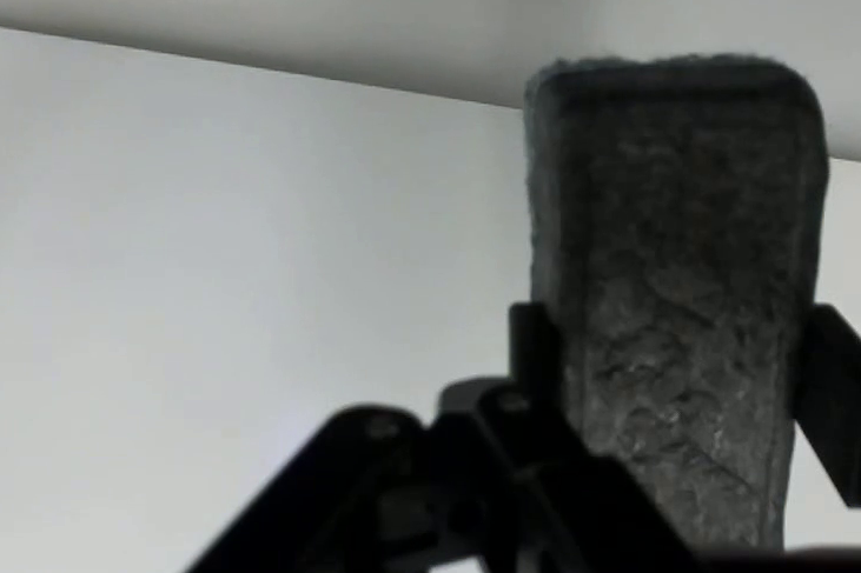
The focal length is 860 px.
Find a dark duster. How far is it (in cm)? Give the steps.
Pixel: (680, 307)
Endpoints: (546, 308), (812, 300)
Size in the image = √((812 − 546)² + (308 − 300)²) = 266 px
Actual size ≈ 4.8 cm
Depth = focal length × actual size ÷ size in the image = 860 × 4.8 ÷ 266 = 15.5 cm
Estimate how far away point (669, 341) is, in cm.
15.3
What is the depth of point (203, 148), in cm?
37.6
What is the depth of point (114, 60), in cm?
38.9
